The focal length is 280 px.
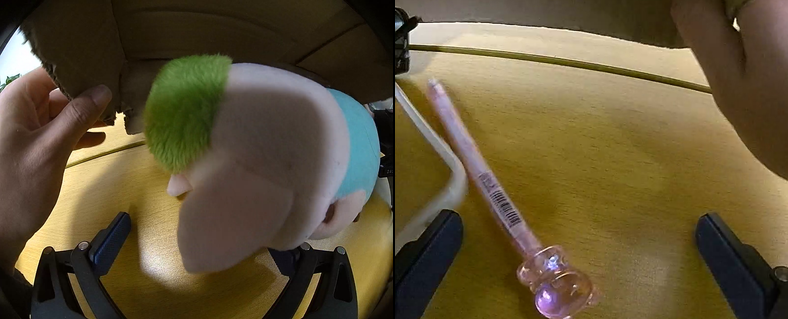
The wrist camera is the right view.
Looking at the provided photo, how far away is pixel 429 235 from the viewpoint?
80 mm

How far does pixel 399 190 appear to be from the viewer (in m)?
0.11

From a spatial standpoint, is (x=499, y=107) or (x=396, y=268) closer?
(x=396, y=268)

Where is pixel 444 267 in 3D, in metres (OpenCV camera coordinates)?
(-0.052, 0.040, 0.085)

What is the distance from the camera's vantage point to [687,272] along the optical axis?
0.337 ft

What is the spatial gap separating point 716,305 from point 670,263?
1.16 inches

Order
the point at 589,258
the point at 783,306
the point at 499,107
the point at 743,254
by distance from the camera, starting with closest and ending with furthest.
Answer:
the point at 783,306, the point at 743,254, the point at 589,258, the point at 499,107

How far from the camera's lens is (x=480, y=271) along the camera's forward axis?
0.10 m

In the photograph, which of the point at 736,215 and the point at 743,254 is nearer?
the point at 743,254

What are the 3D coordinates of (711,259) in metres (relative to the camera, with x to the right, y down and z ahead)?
(0.046, 0.039, 0.094)

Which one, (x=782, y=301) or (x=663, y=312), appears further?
(x=663, y=312)

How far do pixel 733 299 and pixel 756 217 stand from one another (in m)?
0.05

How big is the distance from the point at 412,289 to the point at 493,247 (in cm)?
4.2

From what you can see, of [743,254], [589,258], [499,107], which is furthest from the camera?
[499,107]

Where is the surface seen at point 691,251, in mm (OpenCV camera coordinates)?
(42, 39, 106)

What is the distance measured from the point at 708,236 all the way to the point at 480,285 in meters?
0.09

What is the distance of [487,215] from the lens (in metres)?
0.11

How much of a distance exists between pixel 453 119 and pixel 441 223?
5.2 centimetres

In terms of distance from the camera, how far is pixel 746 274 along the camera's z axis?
69mm

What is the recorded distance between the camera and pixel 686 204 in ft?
0.37

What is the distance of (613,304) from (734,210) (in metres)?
0.07

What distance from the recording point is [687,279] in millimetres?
102

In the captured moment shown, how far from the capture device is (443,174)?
0.11 metres
